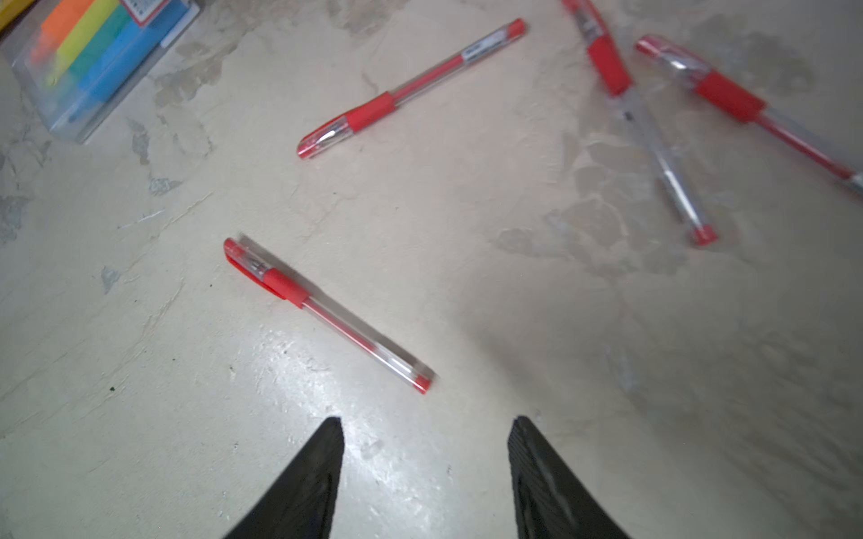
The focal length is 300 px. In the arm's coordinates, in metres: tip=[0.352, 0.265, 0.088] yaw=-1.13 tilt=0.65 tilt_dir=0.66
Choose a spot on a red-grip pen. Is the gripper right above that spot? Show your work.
Red-grip pen: pixel (684, 64)
Where the gripper would land: (448, 389)
Gap right in the picture ≈ 0.125 m
Gap up in the picture ≈ 0.159 m
Picture right, in the arm's axes = (cos(yaw), sin(yaw)) = (cos(-1.13), sin(-1.13)) = (0.427, -0.904)
Picture up, in the arm's axes = (-sin(yaw), cos(yaw)) = (0.904, 0.427)
Move = gap right * picture right + gap up * picture up = 0.125 * (0.427, -0.904) + 0.159 * (0.904, 0.427) = (0.197, -0.045) m
Target = tip + move = (0.352, 0.265) + (0.197, -0.045) = (0.549, 0.220) m
Length of the move = sqrt(0.197^2 + (-0.045)^2) = 0.202 m
Lined up (within 0.02 m)? 0.202 >= 0.02, so no
